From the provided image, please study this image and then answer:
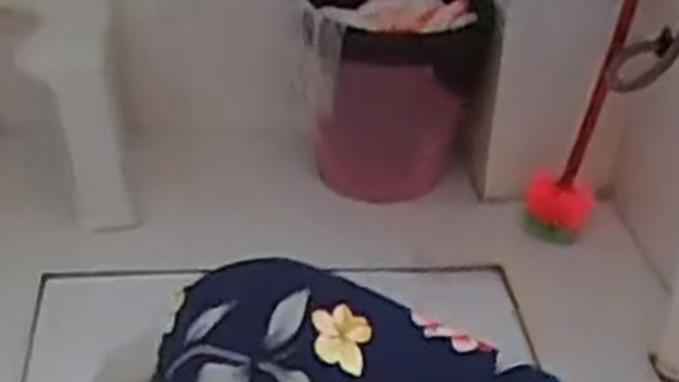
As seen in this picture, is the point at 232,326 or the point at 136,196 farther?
the point at 136,196

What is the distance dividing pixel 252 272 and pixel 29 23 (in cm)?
100.9

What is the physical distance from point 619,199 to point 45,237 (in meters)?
0.83

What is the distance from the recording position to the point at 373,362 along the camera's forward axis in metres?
0.47

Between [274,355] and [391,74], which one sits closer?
[274,355]

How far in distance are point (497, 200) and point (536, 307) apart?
0.26m

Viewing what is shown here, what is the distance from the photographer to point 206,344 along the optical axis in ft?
1.62

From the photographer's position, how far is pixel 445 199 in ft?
5.27

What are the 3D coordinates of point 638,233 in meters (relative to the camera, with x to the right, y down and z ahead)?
(0.452, 0.063, 1.630)

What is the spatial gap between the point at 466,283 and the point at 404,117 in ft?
0.80

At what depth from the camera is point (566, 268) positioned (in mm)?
1730

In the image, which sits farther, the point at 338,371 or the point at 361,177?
the point at 361,177

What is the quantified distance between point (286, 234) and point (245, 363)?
1220 mm

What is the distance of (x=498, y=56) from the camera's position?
1.54 metres

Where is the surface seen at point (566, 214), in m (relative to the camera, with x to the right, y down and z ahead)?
(0.317, 0.032, 1.513)

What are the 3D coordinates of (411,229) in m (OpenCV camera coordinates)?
(0.108, 0.057, 1.631)

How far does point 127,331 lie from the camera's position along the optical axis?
162.0 centimetres

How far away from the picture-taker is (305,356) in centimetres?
47.3

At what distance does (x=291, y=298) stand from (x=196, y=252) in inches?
46.90

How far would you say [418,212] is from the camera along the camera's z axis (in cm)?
161.5

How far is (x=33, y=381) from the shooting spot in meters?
1.75
